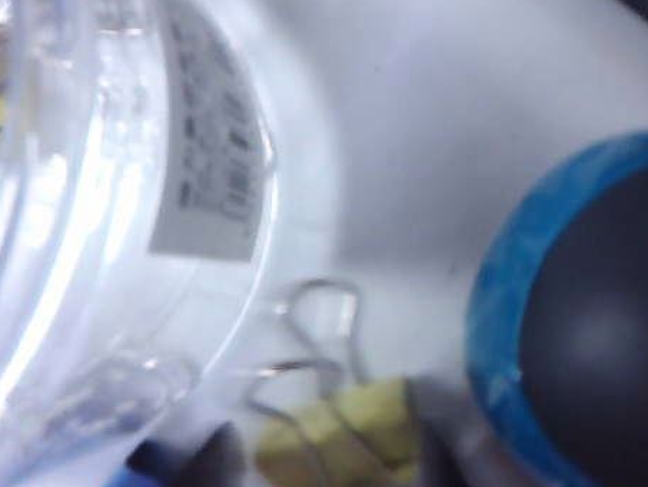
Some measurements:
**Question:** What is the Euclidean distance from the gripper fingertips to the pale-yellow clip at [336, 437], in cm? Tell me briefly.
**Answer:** The straight-line distance between the gripper tips and the pale-yellow clip at [336, 437] is 1.5 centimeters.

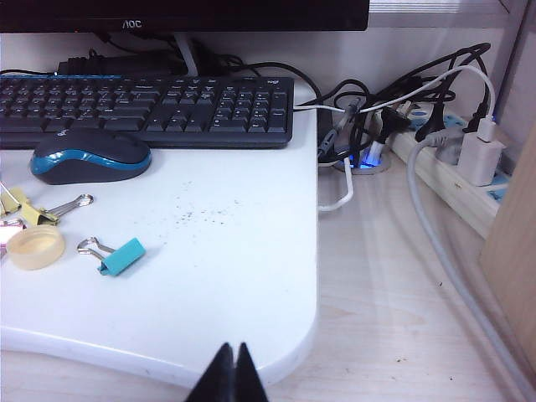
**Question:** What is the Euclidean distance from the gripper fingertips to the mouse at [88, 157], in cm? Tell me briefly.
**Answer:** The straight-line distance between the gripper tips and the mouse at [88, 157] is 27.1 centimeters.

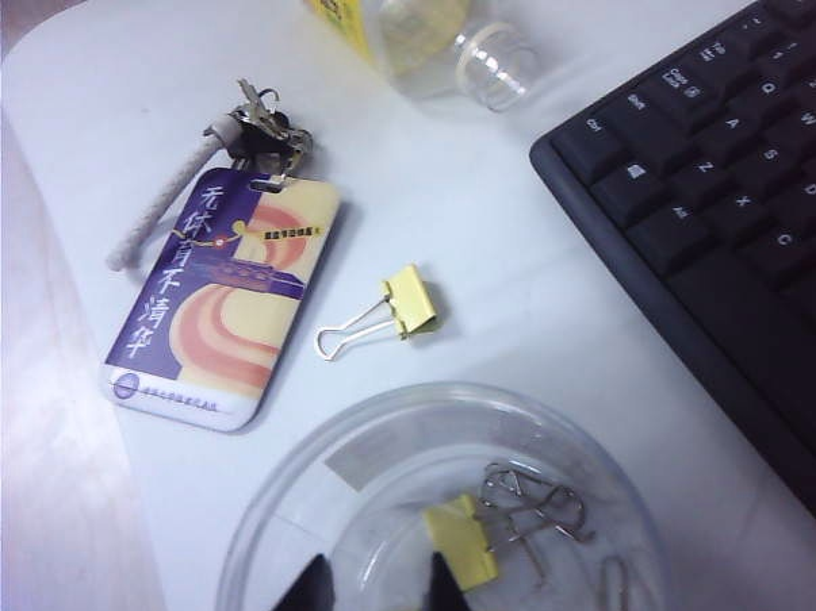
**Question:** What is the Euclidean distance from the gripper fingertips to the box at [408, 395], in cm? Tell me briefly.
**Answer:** The straight-line distance between the gripper tips and the box at [408, 395] is 12.7 centimeters.

